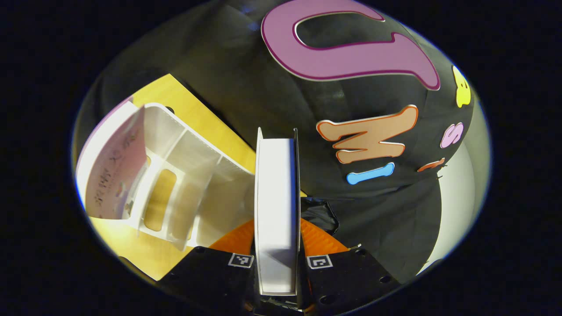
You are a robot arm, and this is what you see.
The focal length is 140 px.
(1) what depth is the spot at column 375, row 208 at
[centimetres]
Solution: 96 centimetres
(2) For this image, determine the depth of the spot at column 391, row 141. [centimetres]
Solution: 36 centimetres
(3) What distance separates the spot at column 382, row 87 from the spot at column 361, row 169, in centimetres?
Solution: 47 centimetres
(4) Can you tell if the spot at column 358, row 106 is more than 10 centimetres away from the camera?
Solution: Yep
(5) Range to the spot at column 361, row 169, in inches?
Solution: 23 inches
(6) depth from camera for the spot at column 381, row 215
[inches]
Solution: 36 inches
